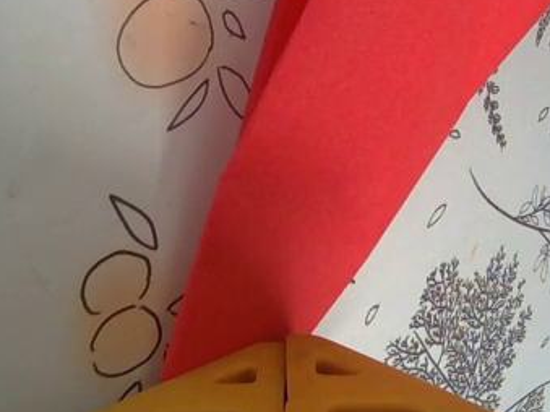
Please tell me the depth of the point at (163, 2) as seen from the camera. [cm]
about 7.1cm
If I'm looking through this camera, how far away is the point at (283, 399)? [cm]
about 7.6cm
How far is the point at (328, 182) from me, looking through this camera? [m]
about 0.086m
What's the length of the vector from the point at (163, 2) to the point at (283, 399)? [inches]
about 1.9in
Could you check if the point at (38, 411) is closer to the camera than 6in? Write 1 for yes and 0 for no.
1
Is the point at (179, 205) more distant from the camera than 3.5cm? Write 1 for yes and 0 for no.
1
